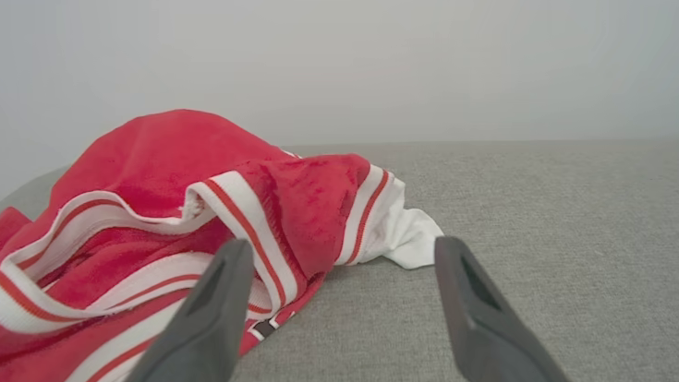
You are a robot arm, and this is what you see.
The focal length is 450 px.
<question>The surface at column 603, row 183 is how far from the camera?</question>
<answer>32.8cm</answer>
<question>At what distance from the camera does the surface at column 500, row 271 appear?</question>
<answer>25.0cm</answer>
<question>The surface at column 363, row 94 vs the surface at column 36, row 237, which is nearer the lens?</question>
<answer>the surface at column 36, row 237</answer>
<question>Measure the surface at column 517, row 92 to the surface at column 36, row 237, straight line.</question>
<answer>55.4cm</answer>
